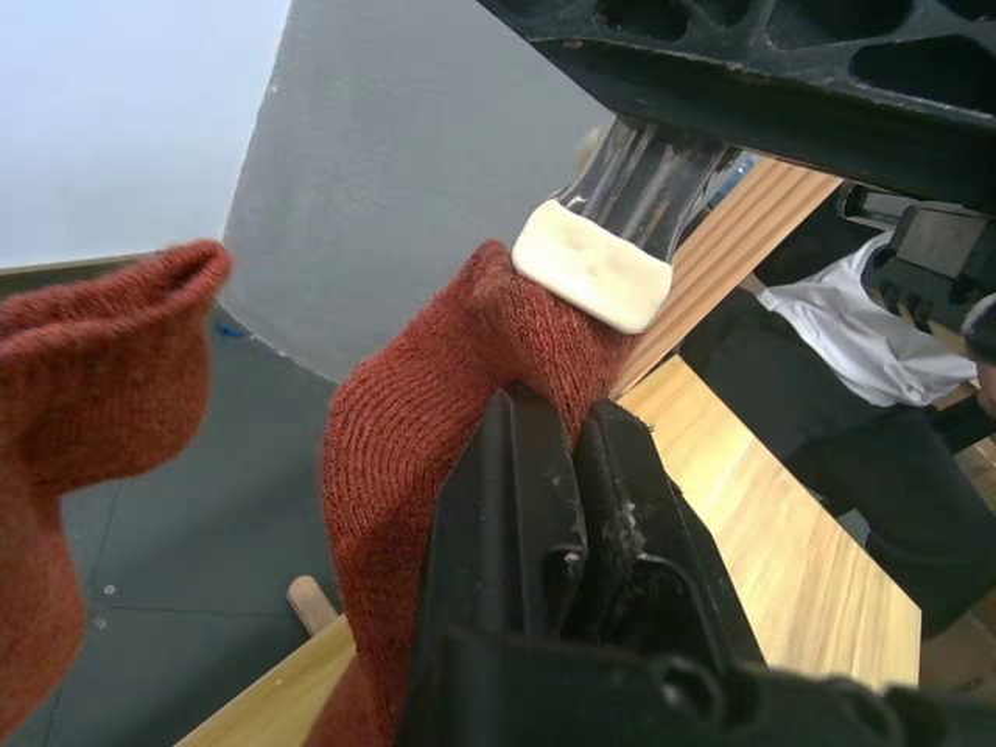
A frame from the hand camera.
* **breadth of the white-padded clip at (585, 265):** 0.01 m.
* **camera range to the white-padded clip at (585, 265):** 0.09 m.
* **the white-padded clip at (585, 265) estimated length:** 0.02 m.
